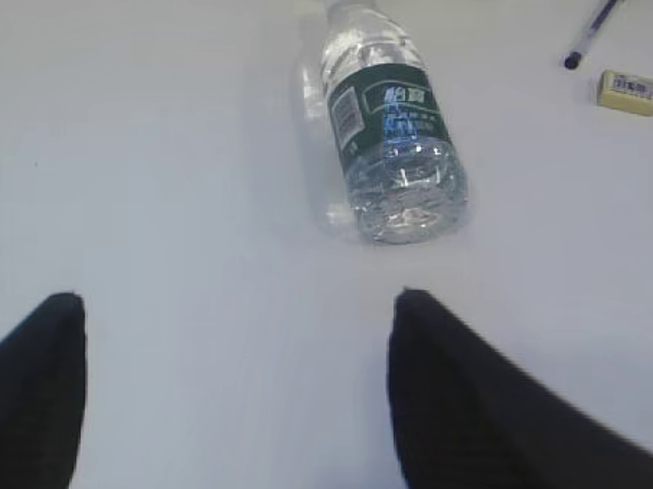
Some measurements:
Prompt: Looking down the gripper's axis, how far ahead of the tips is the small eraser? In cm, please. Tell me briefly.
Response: The small eraser: 31.8 centimeters.

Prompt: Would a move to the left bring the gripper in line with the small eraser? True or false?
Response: False.

